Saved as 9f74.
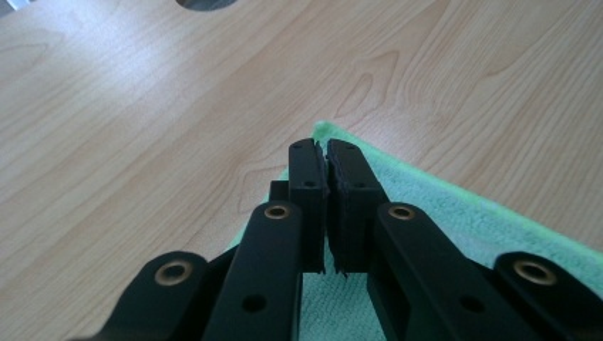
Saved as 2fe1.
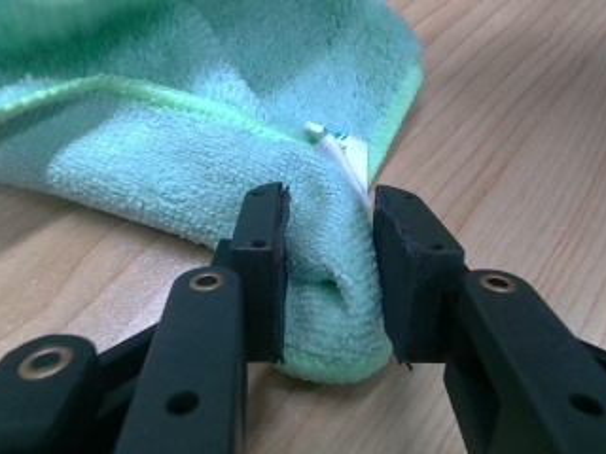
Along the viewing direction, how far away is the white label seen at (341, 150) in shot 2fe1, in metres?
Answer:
0.109 meters.
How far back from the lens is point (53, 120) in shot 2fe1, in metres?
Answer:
0.104 meters.
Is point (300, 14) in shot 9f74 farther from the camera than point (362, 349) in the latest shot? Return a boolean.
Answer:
True
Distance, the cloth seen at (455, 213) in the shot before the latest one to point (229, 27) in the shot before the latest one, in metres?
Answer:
0.167 meters.
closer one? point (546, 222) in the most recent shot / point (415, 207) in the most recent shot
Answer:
Point (415, 207) in the most recent shot.
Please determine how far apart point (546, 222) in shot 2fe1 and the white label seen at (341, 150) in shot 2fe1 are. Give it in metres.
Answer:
0.076 meters.
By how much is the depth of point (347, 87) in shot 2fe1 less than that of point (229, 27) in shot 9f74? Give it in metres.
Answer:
0.060 meters.
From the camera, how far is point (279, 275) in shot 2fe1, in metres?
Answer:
0.077 meters.
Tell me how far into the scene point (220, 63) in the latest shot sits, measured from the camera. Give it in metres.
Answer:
0.131 meters.
